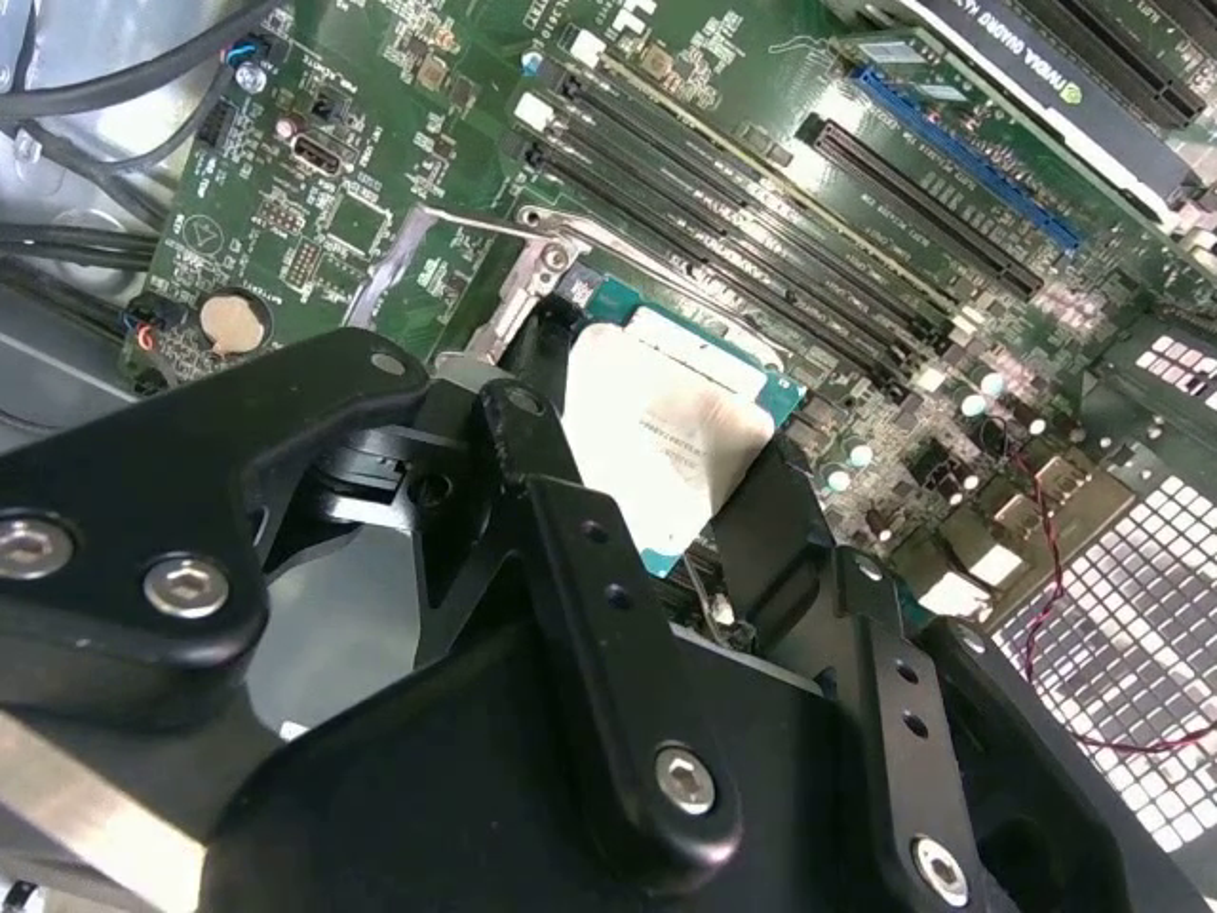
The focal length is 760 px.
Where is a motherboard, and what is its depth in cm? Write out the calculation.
Pixel: (822, 179)
Edges: (231, 91), (1146, 312)
Apparent size = √((1146 − 231)² + (312 − 91)²) = 941 px
Real size ≈ 30.0 cm
Distance from the camera = focal length × real size / apparent size = 760 × 30.0 / 941 = 24.2 cm
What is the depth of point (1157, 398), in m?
0.23
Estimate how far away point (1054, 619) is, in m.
0.25
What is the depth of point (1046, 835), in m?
0.09
